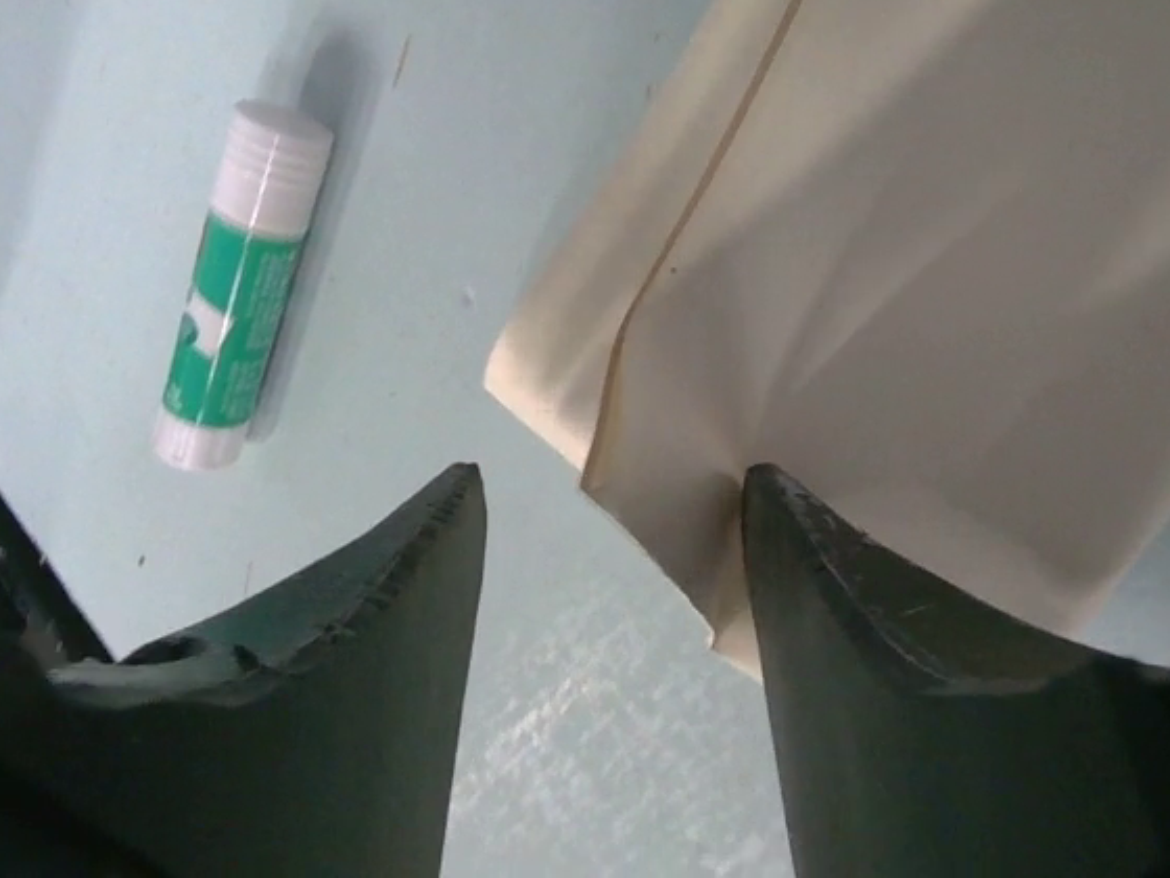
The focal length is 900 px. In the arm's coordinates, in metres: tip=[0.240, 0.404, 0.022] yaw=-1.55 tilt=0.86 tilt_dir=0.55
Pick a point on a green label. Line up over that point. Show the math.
Green label: pixel (245, 262)
Spot straight below the gripper: (609, 483)
Gap right in the image: about -0.084 m
Gap up in the image: about 0.035 m
Image right, in the arm's axes = (cos(yaw), sin(yaw)) = (cos(-1.55), sin(-1.55)) = (0.021, -1.000)
Image up, in the arm's axes = (-sin(yaw), cos(yaw)) = (1.000, 0.021)
Move = gap right * image right + gap up * image up = -0.084 * (0.021, -1.000) + 0.035 * (1.000, 0.021) = (0.033, 0.085) m
Target = tip + move = (0.240, 0.404) + (0.033, 0.085) = (0.273, 0.489) m
Distance to move = sqrt(0.033^2 + 0.085^2) = 0.091 m
Lined up already (within 0.02 m)? 0.091 >= 0.02, so no
